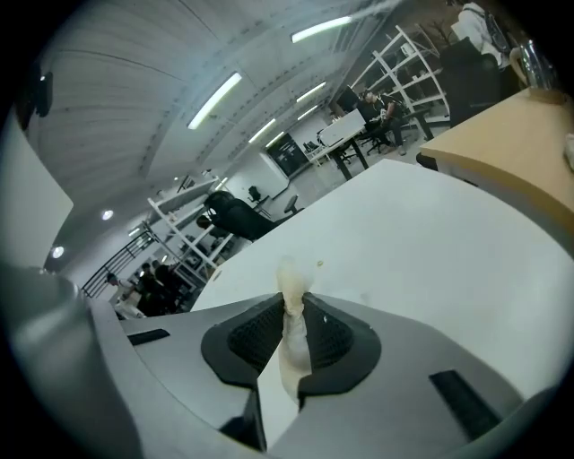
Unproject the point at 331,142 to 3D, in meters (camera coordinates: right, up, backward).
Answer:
(0.545, 1.259, -1.744)

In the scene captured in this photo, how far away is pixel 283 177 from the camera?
5711 millimetres

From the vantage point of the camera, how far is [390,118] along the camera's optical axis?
64.27 inches

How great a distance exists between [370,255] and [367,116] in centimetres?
314.0

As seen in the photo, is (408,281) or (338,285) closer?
(408,281)

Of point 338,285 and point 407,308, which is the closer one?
point 407,308

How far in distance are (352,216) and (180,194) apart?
2853 millimetres

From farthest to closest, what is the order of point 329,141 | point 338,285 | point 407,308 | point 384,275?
point 329,141 > point 338,285 > point 384,275 > point 407,308

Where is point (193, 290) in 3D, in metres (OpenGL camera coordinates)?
(-2.601, -1.614, -2.866)

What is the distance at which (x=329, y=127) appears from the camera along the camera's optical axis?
161.7 cm

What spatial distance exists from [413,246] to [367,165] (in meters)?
2.35

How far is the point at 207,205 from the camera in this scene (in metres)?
0.90

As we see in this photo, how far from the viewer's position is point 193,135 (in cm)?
234.5

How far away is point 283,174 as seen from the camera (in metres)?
5.72

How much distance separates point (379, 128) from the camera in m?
1.90

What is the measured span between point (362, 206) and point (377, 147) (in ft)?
11.60

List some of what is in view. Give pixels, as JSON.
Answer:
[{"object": "tabletop", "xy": [430, 224]}, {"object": "crumpled pale tissue", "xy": [290, 285]}]

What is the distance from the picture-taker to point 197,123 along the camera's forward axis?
1668mm
